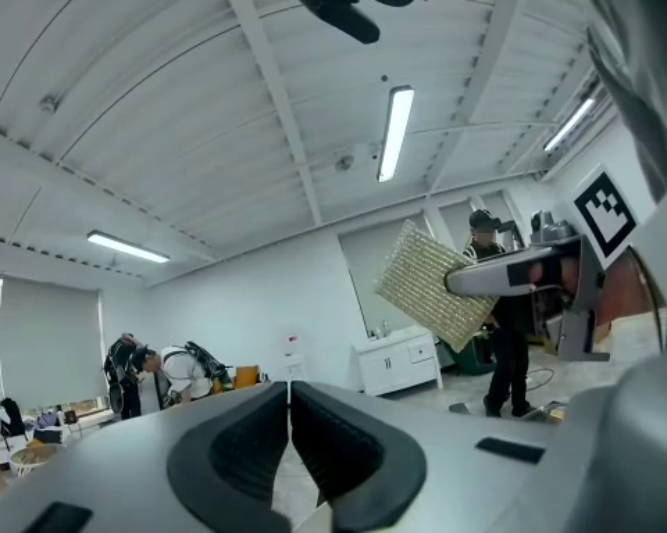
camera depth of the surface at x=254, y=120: 4.8 ft
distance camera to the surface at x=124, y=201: 4.9 ft
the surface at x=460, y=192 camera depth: 12.2 ft
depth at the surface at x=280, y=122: 5.2 ft
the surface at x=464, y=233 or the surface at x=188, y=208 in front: the surface at x=188, y=208
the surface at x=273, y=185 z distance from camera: 7.7 ft
